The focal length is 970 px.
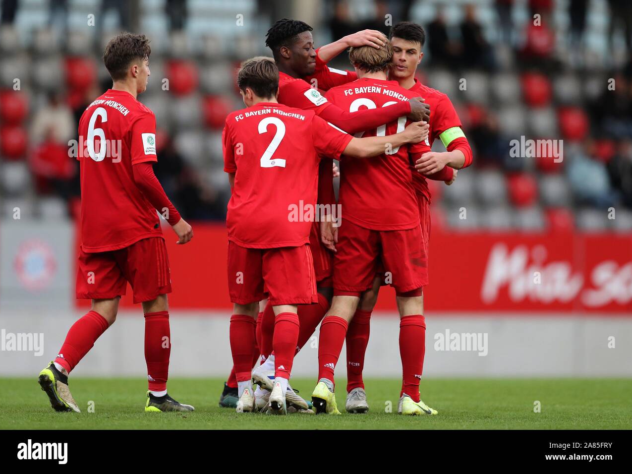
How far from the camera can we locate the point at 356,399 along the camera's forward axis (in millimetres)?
5407

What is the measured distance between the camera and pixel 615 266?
1009cm

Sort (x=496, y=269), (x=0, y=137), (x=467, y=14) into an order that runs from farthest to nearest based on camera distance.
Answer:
(x=467, y=14) → (x=0, y=137) → (x=496, y=269)

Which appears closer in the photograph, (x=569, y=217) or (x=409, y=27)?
(x=409, y=27)

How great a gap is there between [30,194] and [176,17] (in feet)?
12.8

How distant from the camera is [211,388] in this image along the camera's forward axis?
7421 millimetres

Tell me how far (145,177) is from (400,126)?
1.40m

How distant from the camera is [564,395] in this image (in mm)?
7034

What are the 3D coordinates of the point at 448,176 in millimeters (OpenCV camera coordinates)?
(735, -334, 5372)

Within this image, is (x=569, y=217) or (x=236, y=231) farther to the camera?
(x=569, y=217)

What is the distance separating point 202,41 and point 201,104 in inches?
50.0

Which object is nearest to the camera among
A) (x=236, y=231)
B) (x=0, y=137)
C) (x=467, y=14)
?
(x=236, y=231)

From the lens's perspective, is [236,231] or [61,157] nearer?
[236,231]

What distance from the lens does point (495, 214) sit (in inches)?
519

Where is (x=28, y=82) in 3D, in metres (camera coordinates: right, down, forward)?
(-3.84, -2.06, 12.89)

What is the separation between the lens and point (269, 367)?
520cm

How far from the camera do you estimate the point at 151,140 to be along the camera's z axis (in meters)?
5.19

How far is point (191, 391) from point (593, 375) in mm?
4663

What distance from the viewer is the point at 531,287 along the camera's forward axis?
987 centimetres

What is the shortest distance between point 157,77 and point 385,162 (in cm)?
860

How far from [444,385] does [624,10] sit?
31.5 feet

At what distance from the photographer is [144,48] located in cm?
533

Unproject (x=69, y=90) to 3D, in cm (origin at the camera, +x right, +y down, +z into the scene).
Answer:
(-323, -192, 1266)
